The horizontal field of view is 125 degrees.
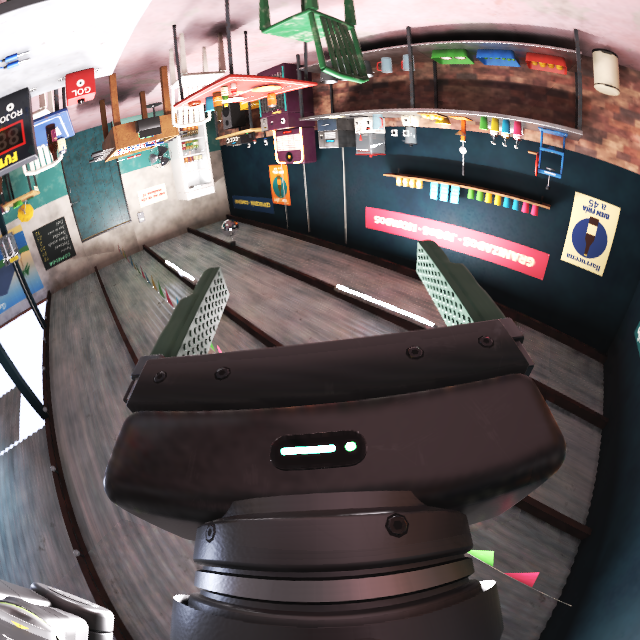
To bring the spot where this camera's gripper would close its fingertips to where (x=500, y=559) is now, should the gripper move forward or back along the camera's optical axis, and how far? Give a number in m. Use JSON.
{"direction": "forward", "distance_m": 0.880}

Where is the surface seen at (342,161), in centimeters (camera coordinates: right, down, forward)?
(30.8, -217.0, 361.4)

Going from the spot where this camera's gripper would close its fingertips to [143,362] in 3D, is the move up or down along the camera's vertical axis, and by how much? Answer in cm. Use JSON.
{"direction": "down", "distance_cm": 4.5}

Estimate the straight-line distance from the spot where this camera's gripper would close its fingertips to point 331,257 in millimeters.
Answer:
4146

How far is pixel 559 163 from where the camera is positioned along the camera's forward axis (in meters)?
1.815

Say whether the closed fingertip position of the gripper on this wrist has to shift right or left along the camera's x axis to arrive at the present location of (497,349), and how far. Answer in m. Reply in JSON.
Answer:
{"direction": "right", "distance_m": 0.047}

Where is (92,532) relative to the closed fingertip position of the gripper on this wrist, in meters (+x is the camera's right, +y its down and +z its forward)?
(-1.479, 1.411, 0.973)

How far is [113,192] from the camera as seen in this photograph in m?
4.196

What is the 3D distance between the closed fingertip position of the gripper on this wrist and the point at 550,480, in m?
2.284

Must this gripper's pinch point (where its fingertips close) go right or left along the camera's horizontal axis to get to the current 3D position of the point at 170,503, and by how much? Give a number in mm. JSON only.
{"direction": "left", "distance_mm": 31}

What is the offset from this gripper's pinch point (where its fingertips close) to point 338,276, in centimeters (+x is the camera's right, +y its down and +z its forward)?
(23.7, -52.7, 356.1)

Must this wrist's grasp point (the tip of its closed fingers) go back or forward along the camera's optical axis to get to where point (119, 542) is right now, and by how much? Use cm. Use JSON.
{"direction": "forward", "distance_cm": 97.8}

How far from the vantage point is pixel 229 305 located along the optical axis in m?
3.226

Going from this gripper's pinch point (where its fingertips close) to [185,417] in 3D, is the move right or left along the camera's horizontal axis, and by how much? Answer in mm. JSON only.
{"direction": "left", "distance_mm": 32}

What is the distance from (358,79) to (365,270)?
271.1 cm

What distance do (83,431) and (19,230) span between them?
14.100 feet

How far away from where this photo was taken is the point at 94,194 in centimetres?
392.8

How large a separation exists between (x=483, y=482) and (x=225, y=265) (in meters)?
4.423

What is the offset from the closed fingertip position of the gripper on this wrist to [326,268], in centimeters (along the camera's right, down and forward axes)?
(8.8, -66.4, 375.3)

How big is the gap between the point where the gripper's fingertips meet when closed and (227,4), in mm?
2027
